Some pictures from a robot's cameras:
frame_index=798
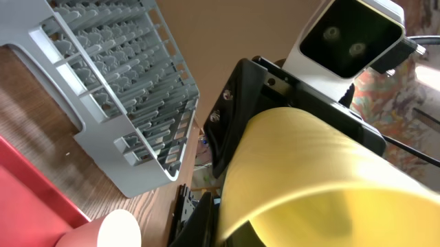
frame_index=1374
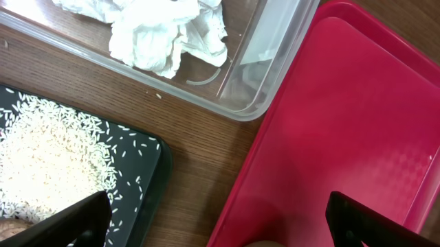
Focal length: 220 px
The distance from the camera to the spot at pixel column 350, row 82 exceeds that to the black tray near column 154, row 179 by 4.6 cm.
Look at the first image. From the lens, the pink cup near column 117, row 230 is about 27.4 cm away.
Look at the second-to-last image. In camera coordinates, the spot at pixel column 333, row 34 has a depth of 13.0 cm.
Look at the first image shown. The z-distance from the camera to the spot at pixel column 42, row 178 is 27.9 cm.
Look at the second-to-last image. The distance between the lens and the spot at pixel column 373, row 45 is 12.5 cm.
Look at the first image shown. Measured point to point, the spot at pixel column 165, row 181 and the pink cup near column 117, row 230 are 14.8 cm apart.
